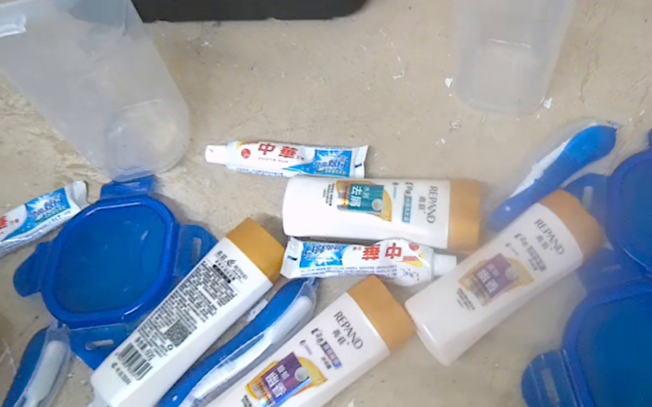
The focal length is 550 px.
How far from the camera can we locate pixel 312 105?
1.310 ft

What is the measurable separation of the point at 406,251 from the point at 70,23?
0.669ft

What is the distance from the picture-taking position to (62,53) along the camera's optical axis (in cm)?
29.6

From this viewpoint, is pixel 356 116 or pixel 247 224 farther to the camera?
pixel 356 116

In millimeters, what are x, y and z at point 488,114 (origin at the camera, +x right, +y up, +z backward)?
(115, 57, -370)

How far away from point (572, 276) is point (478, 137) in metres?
0.107

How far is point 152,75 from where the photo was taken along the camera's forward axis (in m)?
0.350

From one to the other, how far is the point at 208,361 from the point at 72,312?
0.296 feet

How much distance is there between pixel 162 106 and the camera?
1.195 feet

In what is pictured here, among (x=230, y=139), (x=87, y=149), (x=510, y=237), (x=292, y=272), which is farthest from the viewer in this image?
(x=230, y=139)

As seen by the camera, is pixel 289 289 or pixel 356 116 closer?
pixel 289 289

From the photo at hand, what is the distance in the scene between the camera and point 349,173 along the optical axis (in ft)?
1.183

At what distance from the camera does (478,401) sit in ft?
0.950

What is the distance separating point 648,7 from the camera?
0.390m

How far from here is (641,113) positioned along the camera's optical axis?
0.350 meters

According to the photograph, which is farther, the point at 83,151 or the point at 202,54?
the point at 202,54

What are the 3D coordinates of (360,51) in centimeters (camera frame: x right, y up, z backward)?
(2.9, 10.6, -41.4)

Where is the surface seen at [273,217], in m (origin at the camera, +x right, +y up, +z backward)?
(-0.031, -0.009, -0.364)

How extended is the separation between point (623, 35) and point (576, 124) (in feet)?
0.297

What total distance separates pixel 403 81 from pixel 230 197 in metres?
0.144

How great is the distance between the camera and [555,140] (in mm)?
352

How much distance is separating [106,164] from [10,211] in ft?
0.223

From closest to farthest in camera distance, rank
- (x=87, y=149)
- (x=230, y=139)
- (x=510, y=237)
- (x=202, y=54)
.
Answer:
1. (x=510, y=237)
2. (x=87, y=149)
3. (x=230, y=139)
4. (x=202, y=54)
